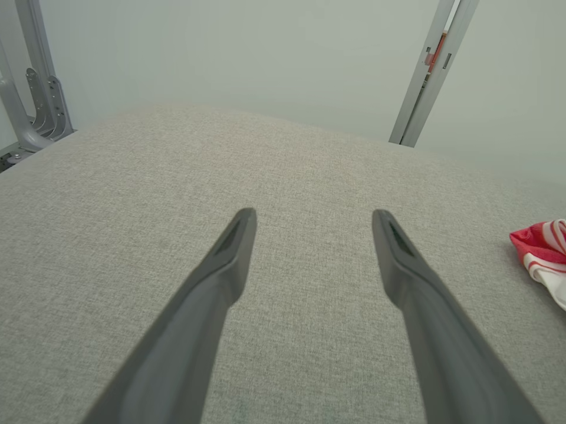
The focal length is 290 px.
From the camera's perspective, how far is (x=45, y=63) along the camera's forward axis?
2.701 ft

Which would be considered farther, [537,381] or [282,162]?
[282,162]

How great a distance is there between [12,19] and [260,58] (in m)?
0.679

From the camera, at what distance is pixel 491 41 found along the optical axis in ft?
1.951

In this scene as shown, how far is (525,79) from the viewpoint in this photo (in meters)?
0.624

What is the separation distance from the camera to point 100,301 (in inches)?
7.78

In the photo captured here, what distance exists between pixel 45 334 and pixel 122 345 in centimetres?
4.7

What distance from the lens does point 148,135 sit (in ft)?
1.234

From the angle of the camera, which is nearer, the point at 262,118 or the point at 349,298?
the point at 349,298

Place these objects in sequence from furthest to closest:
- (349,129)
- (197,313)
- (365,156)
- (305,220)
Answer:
(349,129) > (365,156) > (305,220) > (197,313)

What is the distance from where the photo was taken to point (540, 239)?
244mm

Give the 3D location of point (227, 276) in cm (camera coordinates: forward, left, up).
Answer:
(8.0, 1.5, -1.7)

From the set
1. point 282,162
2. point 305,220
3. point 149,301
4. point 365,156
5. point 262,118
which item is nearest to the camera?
point 149,301

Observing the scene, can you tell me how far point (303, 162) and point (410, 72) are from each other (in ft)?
1.679

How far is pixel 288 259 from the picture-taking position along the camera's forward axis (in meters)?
0.236

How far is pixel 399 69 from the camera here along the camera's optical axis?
670 mm

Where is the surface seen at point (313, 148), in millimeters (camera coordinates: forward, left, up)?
(391, -44, 88)

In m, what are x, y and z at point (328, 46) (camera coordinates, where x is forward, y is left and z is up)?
(0.673, -0.110, 0.404)

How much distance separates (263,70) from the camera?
0.737m

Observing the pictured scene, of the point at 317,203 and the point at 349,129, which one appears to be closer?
the point at 317,203

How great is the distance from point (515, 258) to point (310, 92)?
62.5 cm

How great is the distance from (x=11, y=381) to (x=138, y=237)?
0.368 ft

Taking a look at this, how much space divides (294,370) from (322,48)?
712 millimetres
